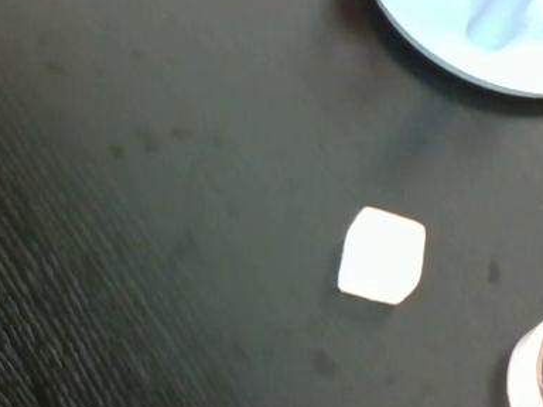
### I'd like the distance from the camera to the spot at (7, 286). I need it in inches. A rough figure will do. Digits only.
16

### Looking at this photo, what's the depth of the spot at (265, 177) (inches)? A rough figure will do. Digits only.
18

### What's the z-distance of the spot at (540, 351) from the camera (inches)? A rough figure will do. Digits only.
17

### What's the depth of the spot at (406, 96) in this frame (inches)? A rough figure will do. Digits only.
21

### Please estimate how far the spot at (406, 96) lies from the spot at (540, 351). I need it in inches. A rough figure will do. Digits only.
7

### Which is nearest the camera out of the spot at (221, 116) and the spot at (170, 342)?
spot at (170, 342)

